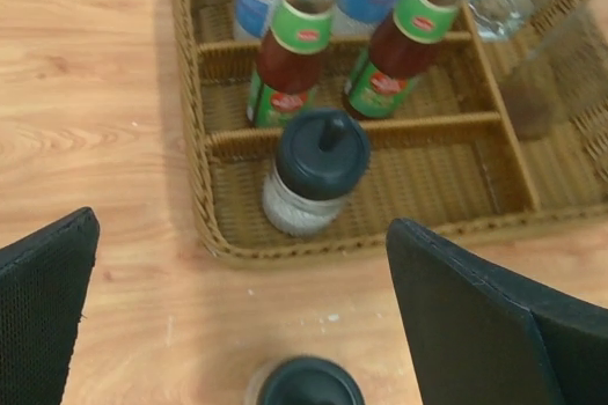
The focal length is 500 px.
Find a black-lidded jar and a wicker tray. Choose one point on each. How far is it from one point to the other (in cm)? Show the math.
Black-lidded jar: at (323, 147), depth ≈ 32.6 cm
Wicker tray: at (490, 188), depth ≈ 45.1 cm
Offset in the image plane ≈ 17.4 cm
Depth offset = 45.1 - 32.6 = 12.5 cm
Distance = √(offset in the image plane² + depth offset²) = √(17.4² + 12.5²) = 21.4 cm
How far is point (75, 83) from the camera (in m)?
0.472
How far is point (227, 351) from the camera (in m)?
0.391
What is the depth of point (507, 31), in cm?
50.8
